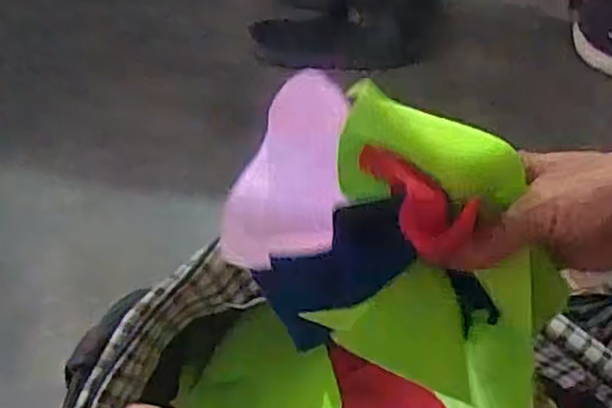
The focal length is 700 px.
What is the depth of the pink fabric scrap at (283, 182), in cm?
38.1
